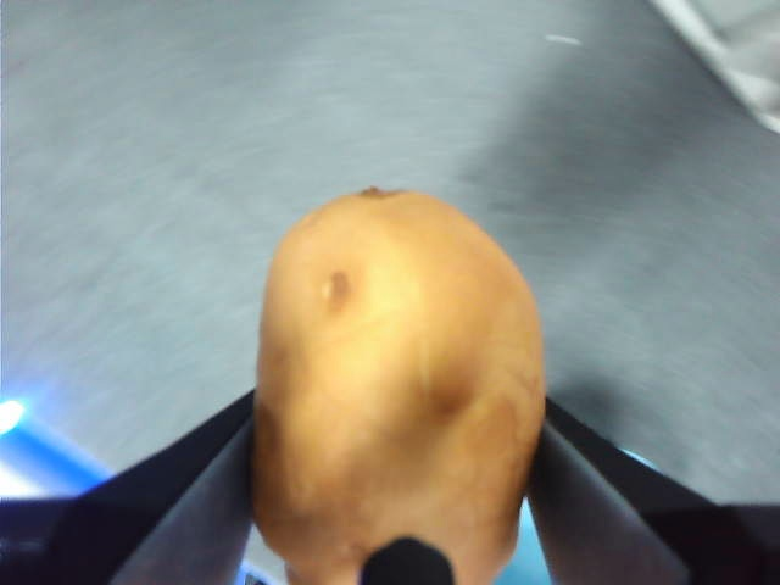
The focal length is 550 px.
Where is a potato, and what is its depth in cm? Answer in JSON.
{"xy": [397, 389], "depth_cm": 8.5}
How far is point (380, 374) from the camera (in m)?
0.085
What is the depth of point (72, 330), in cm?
29.6
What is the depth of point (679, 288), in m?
0.325
